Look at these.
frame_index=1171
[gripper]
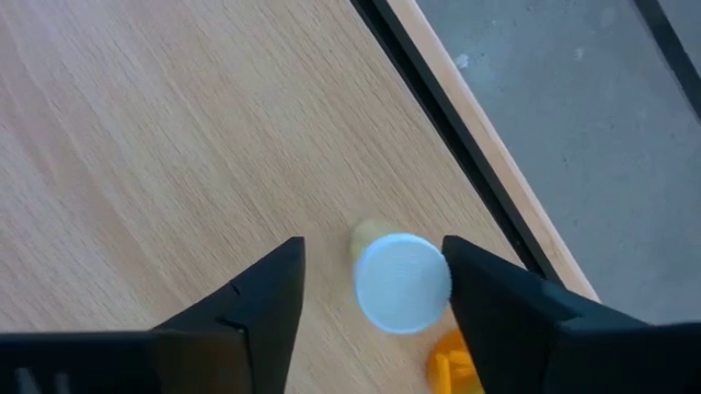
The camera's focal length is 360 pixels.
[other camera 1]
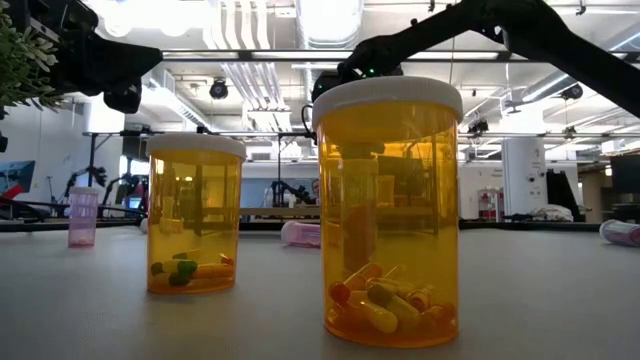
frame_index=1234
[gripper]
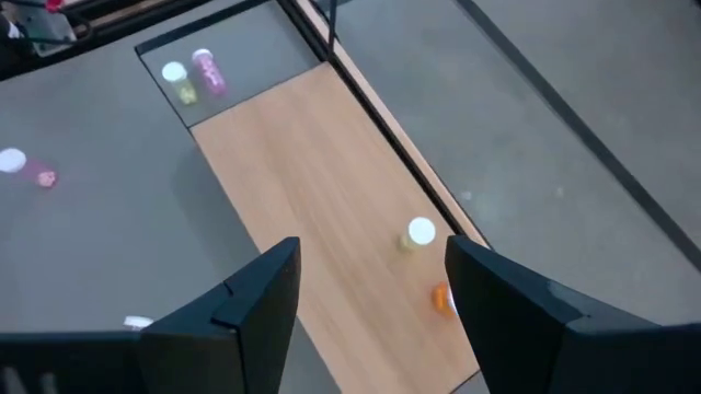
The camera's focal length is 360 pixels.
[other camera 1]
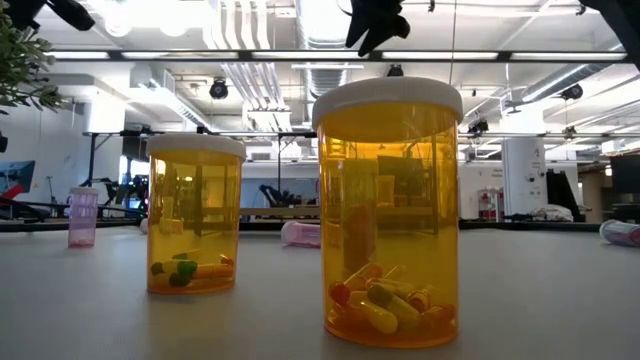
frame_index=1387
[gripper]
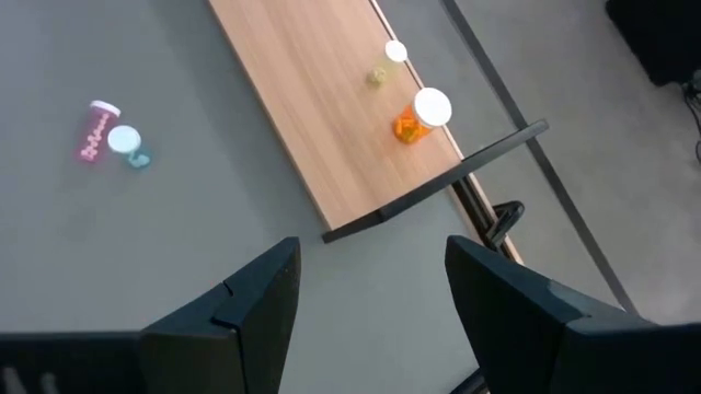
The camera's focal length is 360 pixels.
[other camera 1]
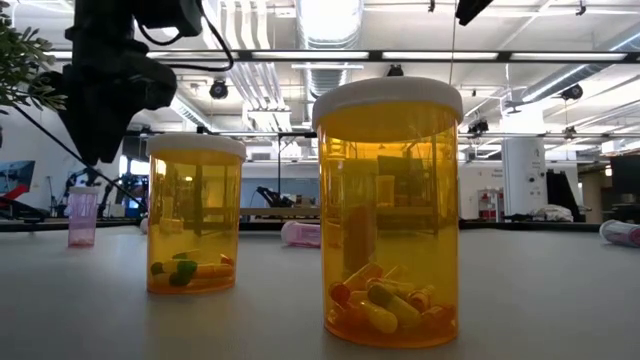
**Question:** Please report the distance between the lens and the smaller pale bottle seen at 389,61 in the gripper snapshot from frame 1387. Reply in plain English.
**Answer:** I'd say 15.5 inches.

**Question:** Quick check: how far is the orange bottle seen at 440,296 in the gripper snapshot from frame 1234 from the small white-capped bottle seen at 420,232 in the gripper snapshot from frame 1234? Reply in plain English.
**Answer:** Best guess: 3.3 inches.

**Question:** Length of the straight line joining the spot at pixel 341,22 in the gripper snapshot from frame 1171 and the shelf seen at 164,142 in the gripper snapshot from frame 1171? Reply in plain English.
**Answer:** Just about 3.4 inches.

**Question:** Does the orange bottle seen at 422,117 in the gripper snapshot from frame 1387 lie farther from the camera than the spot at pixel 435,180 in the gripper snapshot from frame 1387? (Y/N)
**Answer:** Y.

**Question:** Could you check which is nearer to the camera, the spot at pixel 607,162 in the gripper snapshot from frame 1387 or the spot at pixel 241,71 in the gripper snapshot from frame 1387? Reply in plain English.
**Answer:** That's the spot at pixel 241,71 in the gripper snapshot from frame 1387.

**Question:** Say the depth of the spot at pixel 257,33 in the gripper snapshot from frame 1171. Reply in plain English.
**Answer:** It's about 5.7 inches away.

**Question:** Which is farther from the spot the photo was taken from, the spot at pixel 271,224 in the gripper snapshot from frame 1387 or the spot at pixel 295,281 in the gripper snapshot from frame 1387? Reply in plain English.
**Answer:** It would be the spot at pixel 271,224 in the gripper snapshot from frame 1387.

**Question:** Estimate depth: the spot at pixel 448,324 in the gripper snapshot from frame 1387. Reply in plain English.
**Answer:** About 17.5 inches from the camera.

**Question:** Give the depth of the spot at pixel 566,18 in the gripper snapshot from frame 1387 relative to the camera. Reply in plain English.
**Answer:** Roughly 74.6 inches.

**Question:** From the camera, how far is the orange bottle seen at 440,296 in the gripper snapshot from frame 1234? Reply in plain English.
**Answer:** The depth is 14.8 inches.

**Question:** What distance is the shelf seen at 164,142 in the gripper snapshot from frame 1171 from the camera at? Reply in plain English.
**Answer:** Looks like 5.7 inches.

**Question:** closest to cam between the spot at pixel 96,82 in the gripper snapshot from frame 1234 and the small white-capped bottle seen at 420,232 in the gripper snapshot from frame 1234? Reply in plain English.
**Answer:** Pretty sure it's the small white-capped bottle seen at 420,232 in the gripper snapshot from frame 1234.

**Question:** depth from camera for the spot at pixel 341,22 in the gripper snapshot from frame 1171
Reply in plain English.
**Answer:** Somewhere near 5.8 inches.

